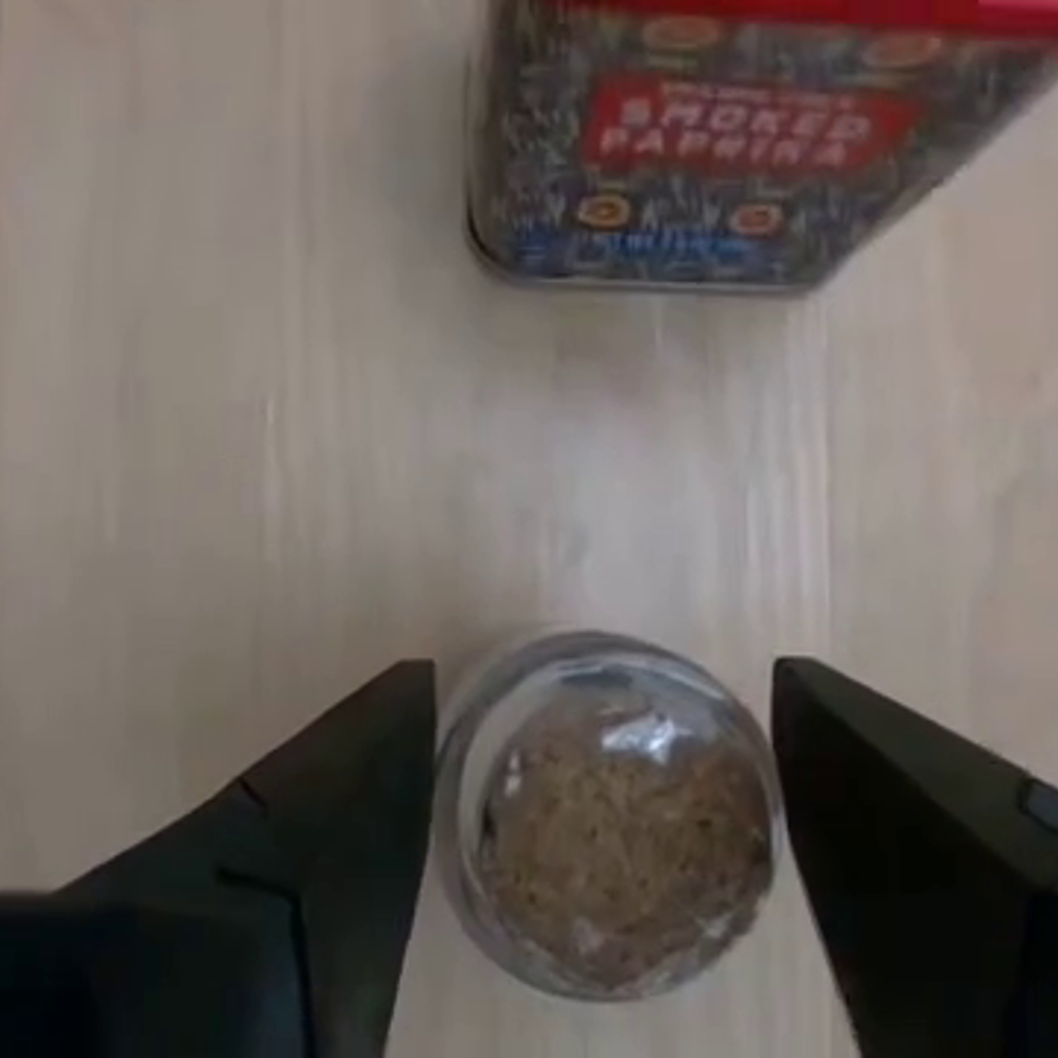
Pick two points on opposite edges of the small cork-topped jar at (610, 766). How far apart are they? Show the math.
Physical size ≈ 3.8 cm
Edge pixels: (595, 997), (619, 636)
Apparent size = √((619 − 595)² + (997 − 636)²) = 362 px
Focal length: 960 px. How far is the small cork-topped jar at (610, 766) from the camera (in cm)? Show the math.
Distance = focal length × physical size ÷ apparent size = 960 × 3.8 ÷ 362 = 10.1 cm
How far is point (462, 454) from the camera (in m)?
0.155
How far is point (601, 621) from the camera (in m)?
0.155
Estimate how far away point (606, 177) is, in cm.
12.0
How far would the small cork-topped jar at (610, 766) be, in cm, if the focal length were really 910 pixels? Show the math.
Distance = focal length × physical size ÷ apparent size = 910 × 3.8 ÷ 362 = 9.6 cm
